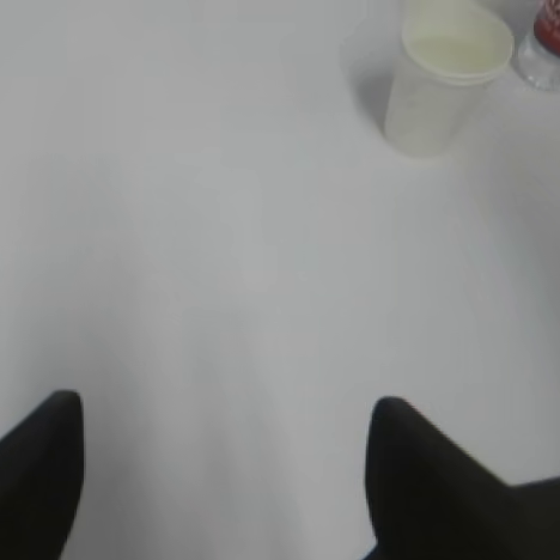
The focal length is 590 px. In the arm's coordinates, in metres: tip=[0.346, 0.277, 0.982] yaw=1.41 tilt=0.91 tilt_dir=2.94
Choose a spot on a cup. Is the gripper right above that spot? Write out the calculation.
Cup: pixel (445, 74)
Going straight down, the gripper lands at: (203, 553)
Offset right in the picture ≈ 0.143 m
Offset up in the picture ≈ 0.269 m
Picture right, in the arm's axes = (cos(yaw), sin(yaw)) = (cos(1.41), sin(1.41)) = (0.160, 0.987)
Picture up, in the arm's axes = (-sin(yaw), cos(yaw)) = (-0.987, 0.160)
Move = offset right × picture right + offset up × picture up = 0.143 × (0.160, 0.987) + 0.269 × (-0.987, 0.160) = (-0.243, 0.184) m
Target = tip + move = (0.346, 0.277) + (-0.243, 0.184) = (0.103, 0.461) m
Distance to move = √((-0.243)² + 0.184²) = 0.305 m
Lined up (within 0.02 m)? 0.305 ≥ 0.02, so no
